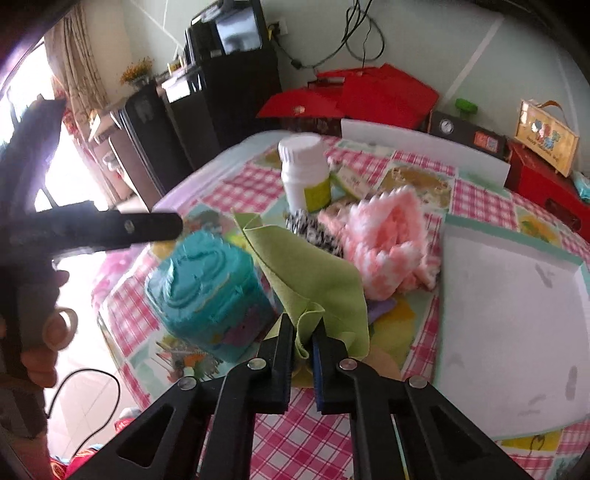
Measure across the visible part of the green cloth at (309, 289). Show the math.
Real span: about 4.4 cm
Opposite edges: (281, 302), (356, 269)
Span in the image = sqrt((356 - 281)^2 + (302 - 269)^2) = 82 px
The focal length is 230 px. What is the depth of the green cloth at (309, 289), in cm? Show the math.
Depth = focal length * real span / span in the image = 230 * 4.4 / 82 = 12.3 cm
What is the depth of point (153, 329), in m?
0.221
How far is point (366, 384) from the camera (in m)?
0.065
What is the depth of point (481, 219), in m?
0.246
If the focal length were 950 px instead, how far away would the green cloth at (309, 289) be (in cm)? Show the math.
Depth = focal length * real span / span in the image = 950 * 4.4 / 82 = 51.0 cm
